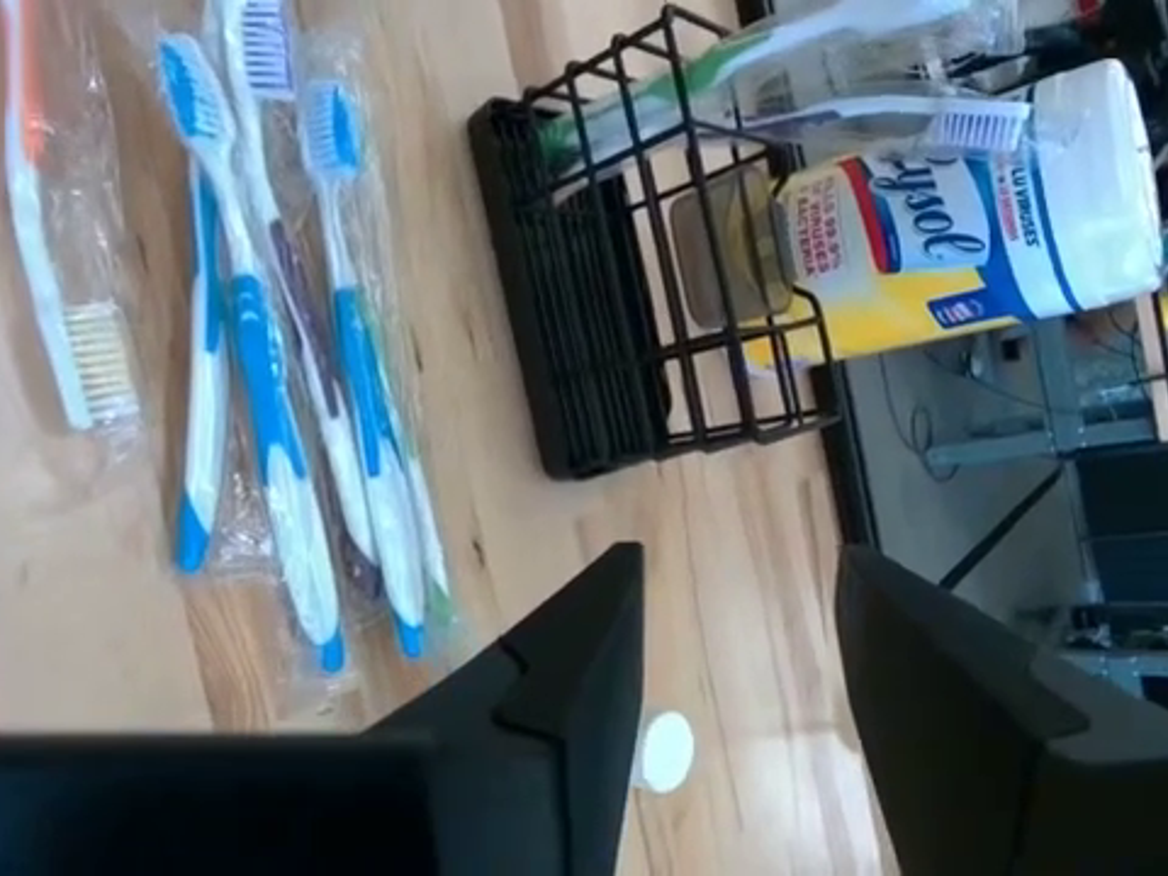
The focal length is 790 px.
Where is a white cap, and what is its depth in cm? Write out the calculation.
Position in the image: (663, 745)
Endpoints: (658, 792), (670, 711)
Span in pixels = sqrt((670 - 658)^2 + (792 - 711)^2) = 82 px
Physical span ≈ 2.3 cm
Depth = focal length * physical span / span in pixels = 790 * 2.3 / 82 = 22.2 cm
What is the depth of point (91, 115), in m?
0.208
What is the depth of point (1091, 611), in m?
3.721
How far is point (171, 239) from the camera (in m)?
0.222
